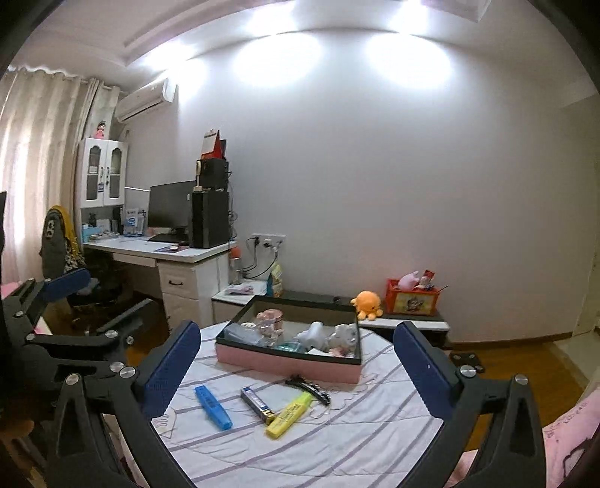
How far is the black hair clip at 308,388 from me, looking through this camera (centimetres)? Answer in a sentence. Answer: From where the picture was taken, the black hair clip at 308,388 is about 35.6 cm away.
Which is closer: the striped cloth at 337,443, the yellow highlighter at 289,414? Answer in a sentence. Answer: Checking the striped cloth at 337,443 against the yellow highlighter at 289,414, the one with less depth is the striped cloth.
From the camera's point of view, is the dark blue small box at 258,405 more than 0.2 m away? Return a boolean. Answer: True
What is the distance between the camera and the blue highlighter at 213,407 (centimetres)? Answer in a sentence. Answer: From the viewpoint of this photo, the blue highlighter at 213,407 is 28.6 cm away.
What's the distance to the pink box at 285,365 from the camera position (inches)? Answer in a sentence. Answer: The camera sees the pink box at 285,365 at a depth of 15.5 in.
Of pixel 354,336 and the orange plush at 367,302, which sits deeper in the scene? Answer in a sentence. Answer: As for pixel 354,336 and the orange plush at 367,302, the farther away is the orange plush at 367,302.
